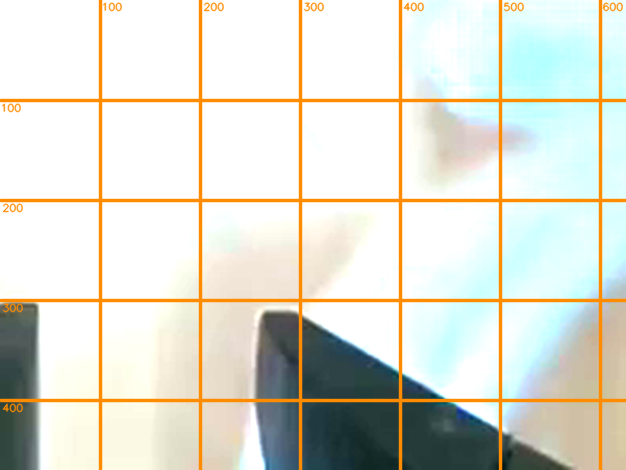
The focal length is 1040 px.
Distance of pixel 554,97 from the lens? 0.194 m
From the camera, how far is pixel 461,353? 0.180 m
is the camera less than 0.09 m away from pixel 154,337 no
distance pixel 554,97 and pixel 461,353 0.049 m
